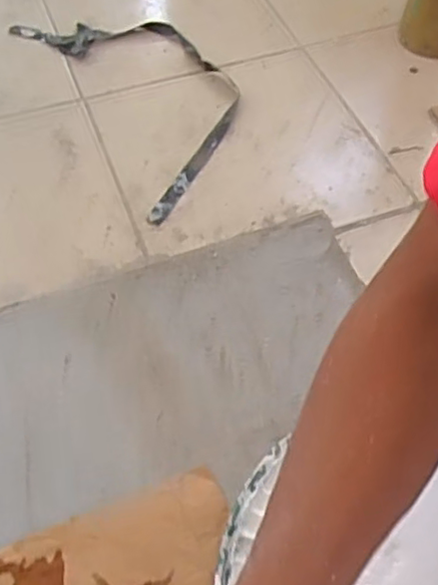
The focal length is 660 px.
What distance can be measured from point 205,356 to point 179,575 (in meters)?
0.19

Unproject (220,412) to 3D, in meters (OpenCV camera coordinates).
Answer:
(0.001, 0.103, 0.580)

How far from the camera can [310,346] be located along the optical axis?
61.7 centimetres

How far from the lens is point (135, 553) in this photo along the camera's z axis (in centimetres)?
51.6

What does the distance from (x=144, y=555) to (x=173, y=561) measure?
0.074 ft

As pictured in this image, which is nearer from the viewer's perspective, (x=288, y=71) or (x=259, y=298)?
(x=259, y=298)

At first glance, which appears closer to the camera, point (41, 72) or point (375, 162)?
point (375, 162)

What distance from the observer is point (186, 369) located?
60.7 centimetres

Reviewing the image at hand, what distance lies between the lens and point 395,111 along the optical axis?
80.4cm

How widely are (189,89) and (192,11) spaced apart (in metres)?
0.15

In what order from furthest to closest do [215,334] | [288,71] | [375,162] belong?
[288,71] > [375,162] > [215,334]

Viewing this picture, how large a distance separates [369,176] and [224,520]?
0.40 metres

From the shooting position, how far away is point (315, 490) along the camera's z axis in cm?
33.8

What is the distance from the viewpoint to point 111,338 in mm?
625

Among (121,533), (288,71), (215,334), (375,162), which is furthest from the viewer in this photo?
(288,71)

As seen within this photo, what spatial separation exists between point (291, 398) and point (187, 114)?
0.39 meters

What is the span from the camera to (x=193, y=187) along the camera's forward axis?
72.3cm

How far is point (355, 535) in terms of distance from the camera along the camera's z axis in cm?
33.9

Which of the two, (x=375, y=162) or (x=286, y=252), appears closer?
(x=286, y=252)

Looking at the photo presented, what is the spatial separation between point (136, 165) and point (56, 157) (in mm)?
95

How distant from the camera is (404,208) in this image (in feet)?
2.32

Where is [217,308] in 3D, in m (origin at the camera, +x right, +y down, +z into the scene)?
(-0.001, 0.015, 0.642)

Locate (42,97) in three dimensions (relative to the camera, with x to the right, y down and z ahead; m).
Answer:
(-0.224, -0.248, 0.825)
